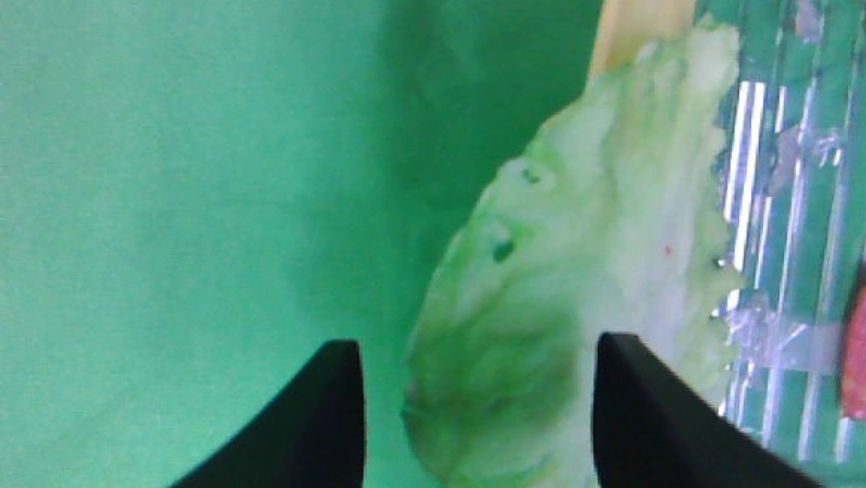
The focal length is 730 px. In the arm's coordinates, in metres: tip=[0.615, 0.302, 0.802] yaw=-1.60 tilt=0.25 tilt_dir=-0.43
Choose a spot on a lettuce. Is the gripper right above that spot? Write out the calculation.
Lettuce: pixel (596, 258)
Going straight down, the gripper lands at: (473, 389)
Gap right in the image ≈ 0.020 m
Gap up in the image ≈ 0.021 m
Image right, in the arm's axes = (cos(yaw), sin(yaw)) = (cos(-1.60), sin(-1.60)) = (-0.029, -1.000)
Image up, in the arm's axes = (-sin(yaw), cos(yaw)) = (1.000, -0.029)
Move = gap right * image right + gap up * image up = 0.020 * (-0.029, -1.000) + 0.021 * (1.000, -0.029) = (0.020, -0.021) m
New position = tip + move = (0.615, 0.302) + (0.020, -0.021) = (0.635, 0.281) m
Length of the move = sqrt(0.020^2 + (-0.021)^2) = 0.029 m
Lined up (within 0.02 m)? 0.029 >= 0.02, so no
